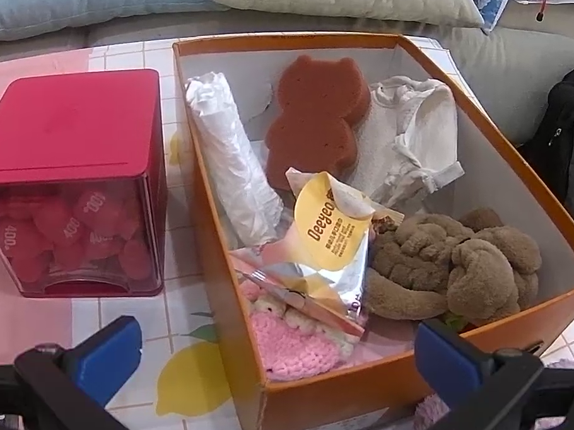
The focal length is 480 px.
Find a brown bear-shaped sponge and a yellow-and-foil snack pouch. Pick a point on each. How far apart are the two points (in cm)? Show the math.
Brown bear-shaped sponge: pixel (313, 122), depth: about 37.4 cm
Yellow-and-foil snack pouch: pixel (332, 241), depth: about 27.7 cm
Difference in the image plane: about 8.9 cm
Depth difference = 37.4 - 27.7 = 9.7 cm
Total distance = sqrt(difference in the image plane^2 + depth difference^2) = sqrt(8.9^2 + 9.7^2) = 13.2 cm
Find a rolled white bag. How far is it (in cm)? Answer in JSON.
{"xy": [231, 159], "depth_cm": 28.5}
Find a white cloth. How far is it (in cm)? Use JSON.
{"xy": [420, 134], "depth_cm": 34.4}
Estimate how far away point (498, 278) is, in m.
0.25
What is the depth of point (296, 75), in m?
0.39
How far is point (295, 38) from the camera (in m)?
0.39
